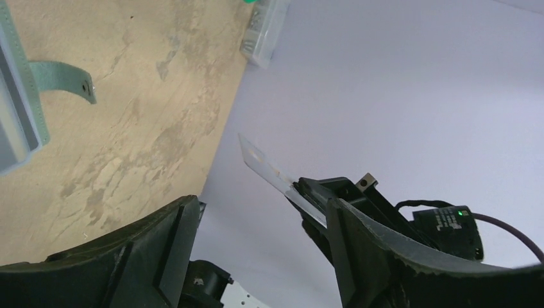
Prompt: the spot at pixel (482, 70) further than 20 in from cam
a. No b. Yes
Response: b.

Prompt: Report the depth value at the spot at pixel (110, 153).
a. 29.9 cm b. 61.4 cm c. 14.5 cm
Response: a.

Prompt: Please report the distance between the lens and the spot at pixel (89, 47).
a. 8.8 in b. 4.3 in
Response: a.

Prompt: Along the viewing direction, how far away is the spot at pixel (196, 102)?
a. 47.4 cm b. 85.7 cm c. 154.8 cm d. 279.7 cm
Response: a.

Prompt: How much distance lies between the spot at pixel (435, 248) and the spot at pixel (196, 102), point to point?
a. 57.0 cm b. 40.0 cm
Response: b.

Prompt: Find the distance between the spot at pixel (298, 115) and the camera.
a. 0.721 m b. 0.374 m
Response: a.

